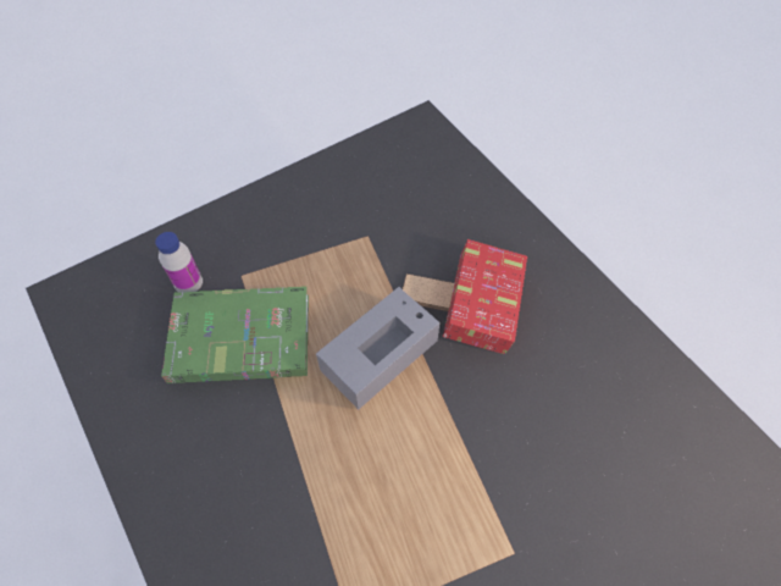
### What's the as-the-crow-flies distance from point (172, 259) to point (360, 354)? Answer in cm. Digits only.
30.0

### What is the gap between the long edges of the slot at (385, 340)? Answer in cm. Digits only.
3.6

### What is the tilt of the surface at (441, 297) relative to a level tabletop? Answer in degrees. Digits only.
0

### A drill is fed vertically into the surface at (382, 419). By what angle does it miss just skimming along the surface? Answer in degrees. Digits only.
90

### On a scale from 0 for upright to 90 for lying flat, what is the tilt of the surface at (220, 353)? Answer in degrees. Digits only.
90

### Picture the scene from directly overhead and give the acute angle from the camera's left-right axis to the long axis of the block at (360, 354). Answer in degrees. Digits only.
43

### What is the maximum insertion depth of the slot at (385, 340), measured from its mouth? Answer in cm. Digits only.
3.0

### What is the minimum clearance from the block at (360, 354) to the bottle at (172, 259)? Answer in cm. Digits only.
23.7

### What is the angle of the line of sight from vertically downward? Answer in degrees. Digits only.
32

